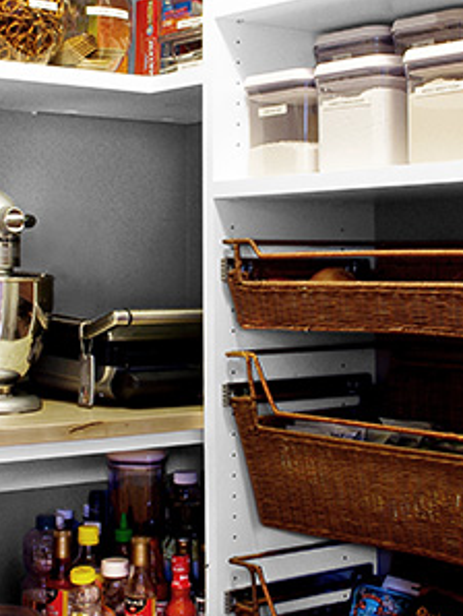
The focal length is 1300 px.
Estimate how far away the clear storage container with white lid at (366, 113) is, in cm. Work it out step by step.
Opposite edges: (358, 57), (358, 171)
True span ≈ 17.3 cm
Apparent span = 171 − 57 = 114 px
Distance from the camera = focal length × true span ÷ apparent span = 1300 × 17.3 ÷ 114 = 197.3 cm
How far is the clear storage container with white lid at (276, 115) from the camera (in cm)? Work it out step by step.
Opposite edges: (282, 70), (282, 176)
True span ≈ 17.5 cm
Apparent span = 176 − 70 = 106 px
Distance from the camera = focal length × true span ÷ apparent span = 1300 × 17.5 ÷ 106 = 214.6 cm
